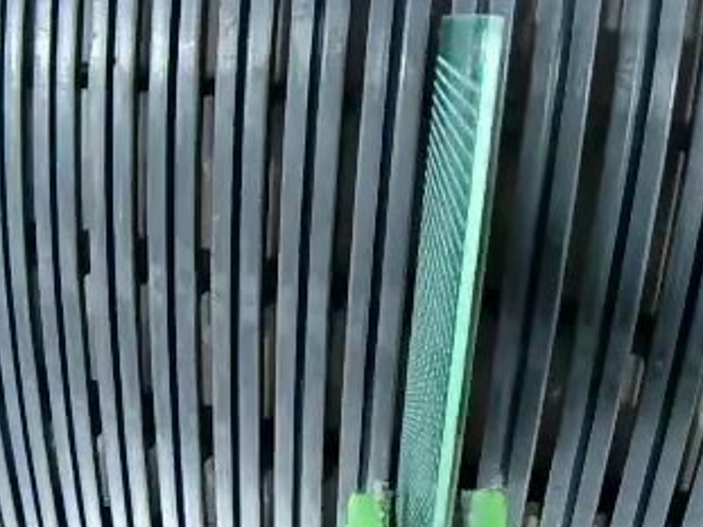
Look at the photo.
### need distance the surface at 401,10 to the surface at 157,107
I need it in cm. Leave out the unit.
5.6

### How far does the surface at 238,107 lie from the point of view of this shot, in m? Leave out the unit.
0.169

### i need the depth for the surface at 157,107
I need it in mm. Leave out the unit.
172

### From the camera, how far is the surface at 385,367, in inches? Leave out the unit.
6.9

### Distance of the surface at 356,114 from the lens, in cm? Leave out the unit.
16.5

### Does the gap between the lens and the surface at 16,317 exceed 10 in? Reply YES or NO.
NO.

